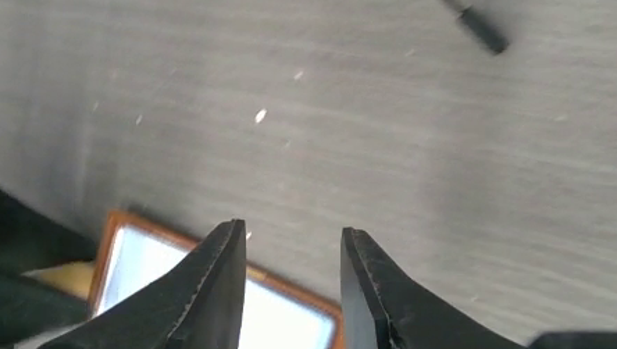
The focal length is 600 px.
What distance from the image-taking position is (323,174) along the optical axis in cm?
29.1

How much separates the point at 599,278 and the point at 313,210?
0.419ft

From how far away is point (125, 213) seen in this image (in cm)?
33.1

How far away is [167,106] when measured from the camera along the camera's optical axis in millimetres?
330

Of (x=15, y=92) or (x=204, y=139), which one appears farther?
(x=15, y=92)

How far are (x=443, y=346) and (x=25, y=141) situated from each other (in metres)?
0.370

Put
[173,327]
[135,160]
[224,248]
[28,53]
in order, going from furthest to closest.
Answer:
1. [28,53]
2. [135,160]
3. [224,248]
4. [173,327]

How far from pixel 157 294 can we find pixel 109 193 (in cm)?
27.3

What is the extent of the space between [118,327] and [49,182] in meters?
0.324

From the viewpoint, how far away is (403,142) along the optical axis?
10.71 inches

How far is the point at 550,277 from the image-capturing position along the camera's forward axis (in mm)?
247

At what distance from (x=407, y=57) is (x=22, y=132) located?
258 mm

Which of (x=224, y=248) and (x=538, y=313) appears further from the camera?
(x=538, y=313)

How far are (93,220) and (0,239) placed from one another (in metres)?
0.052

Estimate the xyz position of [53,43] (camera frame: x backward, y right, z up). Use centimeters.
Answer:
(-36.8, -15.8, 8.1)

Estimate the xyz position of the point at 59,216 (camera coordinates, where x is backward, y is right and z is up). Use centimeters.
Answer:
(-37.3, -15.6, -2.6)

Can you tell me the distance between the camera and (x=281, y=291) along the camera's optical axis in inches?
11.71

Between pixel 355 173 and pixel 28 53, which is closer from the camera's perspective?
pixel 355 173

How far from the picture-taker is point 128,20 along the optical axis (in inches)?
13.41

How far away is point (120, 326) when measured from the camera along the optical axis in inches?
3.26

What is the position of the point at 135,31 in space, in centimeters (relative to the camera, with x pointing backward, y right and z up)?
(-33.9, -9.8, 8.1)

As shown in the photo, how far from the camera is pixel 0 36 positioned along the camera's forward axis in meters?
0.390

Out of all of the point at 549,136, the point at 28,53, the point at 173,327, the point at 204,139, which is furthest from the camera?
the point at 28,53
